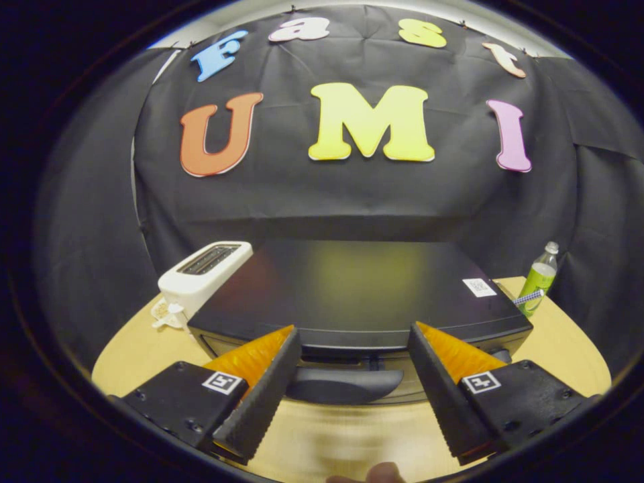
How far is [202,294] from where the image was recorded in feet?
0.910

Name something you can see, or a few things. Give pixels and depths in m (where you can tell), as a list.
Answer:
- square white tag [222,382]: 0.063 m
- black block [183,402]

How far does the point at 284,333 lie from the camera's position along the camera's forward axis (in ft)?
0.447

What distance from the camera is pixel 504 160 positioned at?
43.7 centimetres

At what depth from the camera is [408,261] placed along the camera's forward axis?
256mm

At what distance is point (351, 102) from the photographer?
487 mm

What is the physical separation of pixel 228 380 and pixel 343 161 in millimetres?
564

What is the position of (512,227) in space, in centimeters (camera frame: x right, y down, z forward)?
(62.7, -6.0, 50.6)

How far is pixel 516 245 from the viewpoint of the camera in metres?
0.521

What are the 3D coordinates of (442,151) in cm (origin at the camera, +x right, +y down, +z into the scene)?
(32.5, -29.7, 48.6)

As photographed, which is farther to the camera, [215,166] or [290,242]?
[215,166]

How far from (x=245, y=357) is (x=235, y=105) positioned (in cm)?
73.7

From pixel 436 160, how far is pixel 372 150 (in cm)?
18.2

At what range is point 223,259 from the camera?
0.365 meters

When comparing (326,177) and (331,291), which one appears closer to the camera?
(331,291)

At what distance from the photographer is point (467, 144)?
463 mm

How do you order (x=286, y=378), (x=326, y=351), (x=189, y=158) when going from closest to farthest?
(x=286, y=378), (x=326, y=351), (x=189, y=158)

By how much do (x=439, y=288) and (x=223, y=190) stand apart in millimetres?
602
